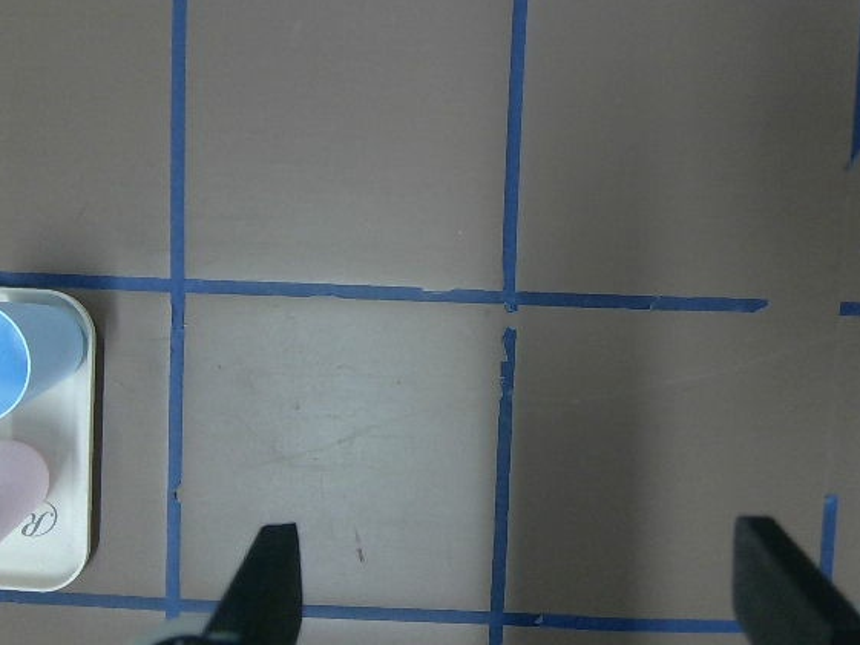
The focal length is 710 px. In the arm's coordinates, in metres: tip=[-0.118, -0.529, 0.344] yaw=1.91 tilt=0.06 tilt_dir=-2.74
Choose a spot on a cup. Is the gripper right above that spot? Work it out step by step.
Cup: pixel (19, 368)
Spot straight below the gripper: (481, 331)
Error right in the image ≈ -0.309 m
Error up in the image ≈ -0.012 m
Image right, in the arm's axes = (cos(yaw), sin(yaw)) = (cos(1.91), sin(1.91)) = (-0.333, 0.943)
Image up, in the arm's axes = (-sin(yaw), cos(yaw)) = (-0.943, -0.333)
Move = error right × image right + error up × image up = -0.309 × (-0.333, 0.943) + (-0.012) × (-0.943, -0.333) = (0.114, -0.287) m
New position = tip + move = (-0.118, -0.529) + (0.114, -0.287) = (-0.004, -0.816) m
Length of the move = √(0.114² + (-0.287)²) = 0.309 m
Lined up (within 0.02 m)? 0.309 ≥ 0.02, so no
